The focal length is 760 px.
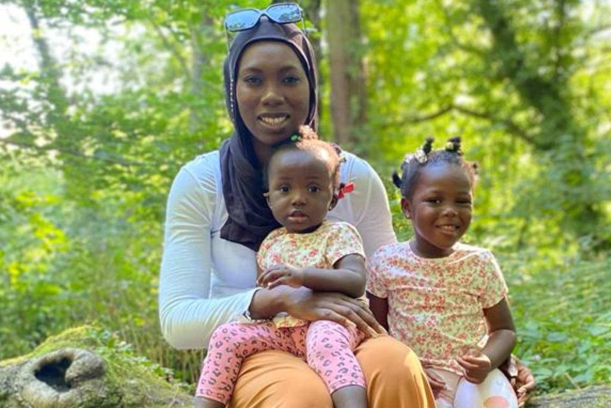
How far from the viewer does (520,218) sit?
30.9 feet

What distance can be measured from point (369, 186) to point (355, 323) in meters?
0.70

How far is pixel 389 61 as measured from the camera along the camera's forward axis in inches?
522

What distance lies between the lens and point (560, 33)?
1264 centimetres

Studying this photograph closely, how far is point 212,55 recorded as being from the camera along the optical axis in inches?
223

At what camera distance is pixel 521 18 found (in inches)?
494

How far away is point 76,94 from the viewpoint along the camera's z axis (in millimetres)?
5772

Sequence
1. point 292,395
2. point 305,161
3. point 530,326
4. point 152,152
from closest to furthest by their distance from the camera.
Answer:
point 292,395 → point 305,161 → point 530,326 → point 152,152

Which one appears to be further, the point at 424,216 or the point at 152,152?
the point at 152,152

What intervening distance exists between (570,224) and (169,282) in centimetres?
902

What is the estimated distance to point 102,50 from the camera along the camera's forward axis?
27.7 ft

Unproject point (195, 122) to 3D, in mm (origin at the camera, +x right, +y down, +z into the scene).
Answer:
(-802, -595, 5570)

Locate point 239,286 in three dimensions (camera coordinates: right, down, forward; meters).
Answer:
(-0.24, 0.30, 2.73)

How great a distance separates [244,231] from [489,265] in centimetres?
87

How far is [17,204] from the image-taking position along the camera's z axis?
587 centimetres

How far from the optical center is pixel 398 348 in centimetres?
223

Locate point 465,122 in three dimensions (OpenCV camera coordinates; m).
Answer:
(2.95, -1.49, 14.09)

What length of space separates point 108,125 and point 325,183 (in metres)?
3.17

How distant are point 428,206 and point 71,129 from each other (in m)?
3.30

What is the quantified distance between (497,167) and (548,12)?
3.05m

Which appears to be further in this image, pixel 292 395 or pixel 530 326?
pixel 530 326

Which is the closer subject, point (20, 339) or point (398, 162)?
point (20, 339)

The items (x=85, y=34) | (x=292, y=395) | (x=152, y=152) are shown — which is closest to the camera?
(x=292, y=395)
